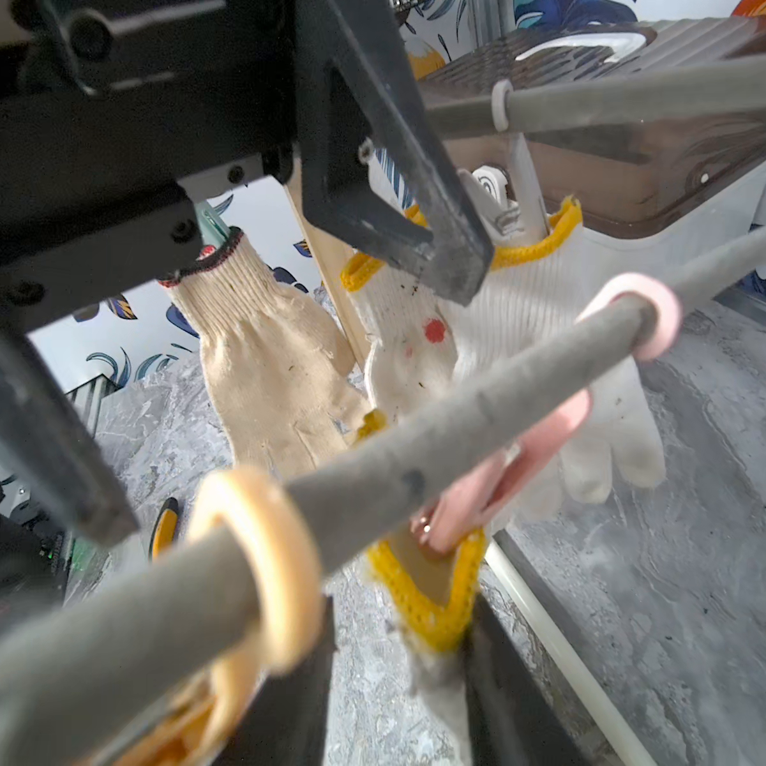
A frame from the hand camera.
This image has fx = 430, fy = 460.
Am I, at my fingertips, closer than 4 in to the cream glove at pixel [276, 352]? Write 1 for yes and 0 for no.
0

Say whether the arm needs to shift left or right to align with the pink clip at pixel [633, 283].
right

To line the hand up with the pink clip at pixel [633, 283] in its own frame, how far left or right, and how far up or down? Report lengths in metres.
right: 0.04 and up: 0.07

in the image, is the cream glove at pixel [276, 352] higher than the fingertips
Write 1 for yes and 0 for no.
1

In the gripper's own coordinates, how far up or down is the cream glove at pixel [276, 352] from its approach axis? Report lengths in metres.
down: 0.04

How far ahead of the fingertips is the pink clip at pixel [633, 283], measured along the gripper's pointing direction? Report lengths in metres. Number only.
0.02

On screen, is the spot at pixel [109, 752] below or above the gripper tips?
below

